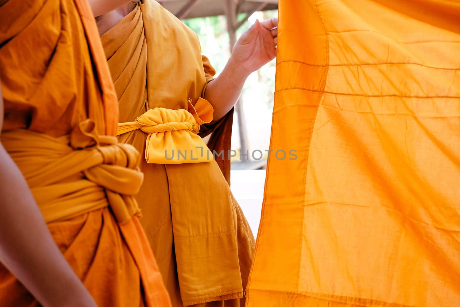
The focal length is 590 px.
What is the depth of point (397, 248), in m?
1.704
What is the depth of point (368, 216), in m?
1.730
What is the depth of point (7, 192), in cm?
121.8
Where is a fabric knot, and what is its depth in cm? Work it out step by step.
Pixel: (174, 134)
Edge pixels: (118, 135), (211, 120)
Size in the image = √((211 − 118)² + (135 − 120)²) = 94 px
Real size ≈ 30.0 cm
Depth = focal length × real size ÷ size in the image = 590 × 30.0 ÷ 94 = 188.3 cm
